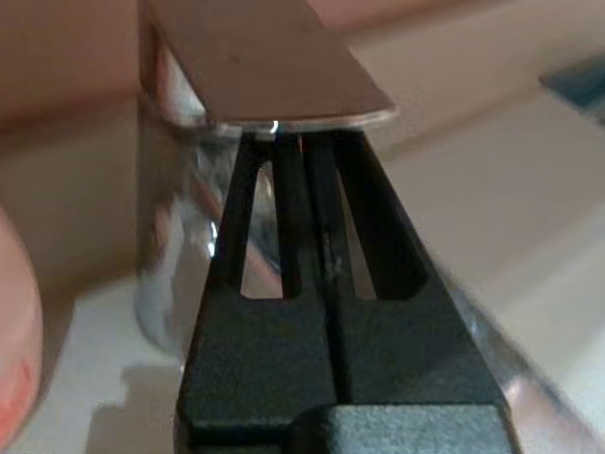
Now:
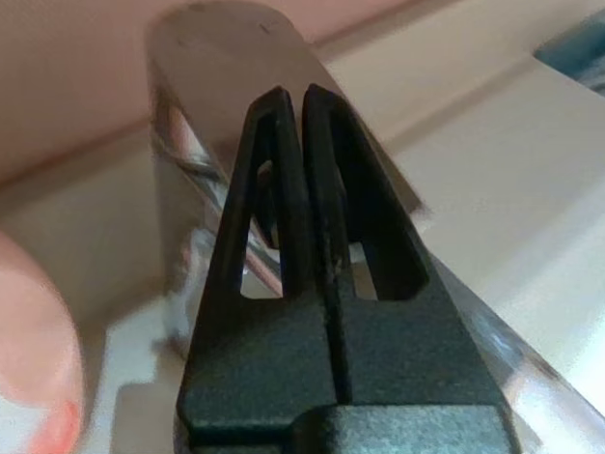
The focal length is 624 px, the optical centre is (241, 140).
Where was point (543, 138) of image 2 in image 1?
[541, 162]
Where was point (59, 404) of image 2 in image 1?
[12, 363]
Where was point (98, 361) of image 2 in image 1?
[63, 332]
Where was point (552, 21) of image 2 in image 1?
[561, 49]
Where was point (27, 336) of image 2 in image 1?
out of view
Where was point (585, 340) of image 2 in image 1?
[565, 373]
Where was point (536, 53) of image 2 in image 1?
[542, 79]
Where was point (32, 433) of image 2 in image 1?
out of view
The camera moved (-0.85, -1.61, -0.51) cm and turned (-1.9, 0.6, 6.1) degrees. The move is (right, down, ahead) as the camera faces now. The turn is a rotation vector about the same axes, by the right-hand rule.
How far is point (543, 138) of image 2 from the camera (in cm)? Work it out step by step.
Match in image 1: (541, 162)
Lens distortion: small
With the camera's turn undone = (541, 162) rotated by (1.9, -0.6, -6.1) degrees = (533, 110)
Disparity in y = 110 - 138 = -28 px
Pixels from centre = 110 - 140 = -30 px
Depth = (focal length * move down - pixels from centre * move ahead) / disparity = (624 * (-1.61) - (-30) * (-0.51)) / (-28) = (-1004.64 - 15.3) / (-28) = -1019.94 / (-28) = 36.4 cm
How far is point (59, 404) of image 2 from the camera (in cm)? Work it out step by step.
Match in image 1: (12, 363)
Lens distortion: small
With the camera's turn undone = (12, 363) rotated by (1.9, -0.6, -6.1) degrees = (31, 364)
Disparity in y = 364 - 404 = -40 px
Pixels from centre = 364 - 140 = 224 px
Depth = (focal length * move down - pixels from centre * move ahead) / disparity = (624 * (-1.61) - 224 * (-0.51)) / (-40) = (-1004.64 - (-114.24)) / (-40) = -890.4 / (-40) = 22.3 cm
